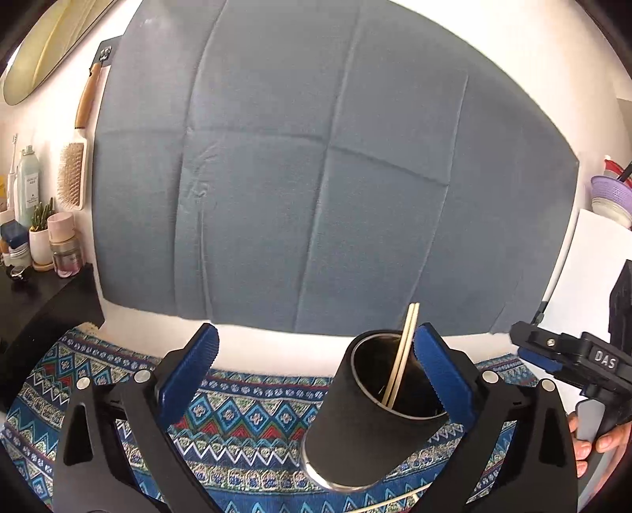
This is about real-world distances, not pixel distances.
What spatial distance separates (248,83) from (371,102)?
17.1 cm

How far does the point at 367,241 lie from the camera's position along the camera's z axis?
362 mm

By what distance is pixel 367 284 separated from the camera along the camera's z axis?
392 millimetres

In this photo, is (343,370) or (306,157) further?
(306,157)

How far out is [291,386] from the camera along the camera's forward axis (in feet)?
0.999

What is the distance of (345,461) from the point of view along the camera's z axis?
15.7 cm

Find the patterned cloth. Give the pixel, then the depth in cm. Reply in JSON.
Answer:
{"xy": [245, 410], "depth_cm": 25.3}

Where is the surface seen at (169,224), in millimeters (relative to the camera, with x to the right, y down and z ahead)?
(-217, -49, 312)

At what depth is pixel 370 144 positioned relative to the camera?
0.308 meters

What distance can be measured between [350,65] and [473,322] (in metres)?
0.594

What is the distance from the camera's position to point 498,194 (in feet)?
1.198

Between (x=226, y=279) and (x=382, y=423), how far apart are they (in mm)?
301

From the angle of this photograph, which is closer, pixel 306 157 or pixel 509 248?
pixel 306 157

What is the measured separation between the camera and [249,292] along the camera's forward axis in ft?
1.217

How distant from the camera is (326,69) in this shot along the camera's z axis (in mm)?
259

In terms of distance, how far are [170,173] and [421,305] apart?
19.09 inches

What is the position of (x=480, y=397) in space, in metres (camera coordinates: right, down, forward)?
(0.055, 0.046, 0.056)

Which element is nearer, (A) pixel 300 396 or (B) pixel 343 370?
(B) pixel 343 370
